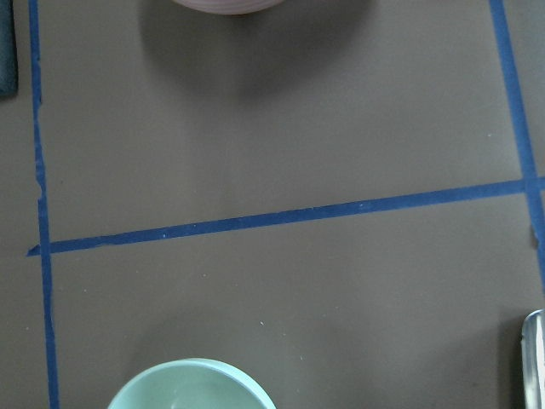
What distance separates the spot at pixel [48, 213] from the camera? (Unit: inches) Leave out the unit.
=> 13.9
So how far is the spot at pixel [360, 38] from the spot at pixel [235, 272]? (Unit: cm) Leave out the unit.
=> 21.4
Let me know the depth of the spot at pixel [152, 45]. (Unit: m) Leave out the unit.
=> 0.348
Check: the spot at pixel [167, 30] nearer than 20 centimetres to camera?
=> Nope.
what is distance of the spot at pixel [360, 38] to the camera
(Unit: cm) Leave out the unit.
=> 31.8
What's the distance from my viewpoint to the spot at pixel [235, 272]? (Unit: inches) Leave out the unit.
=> 12.6
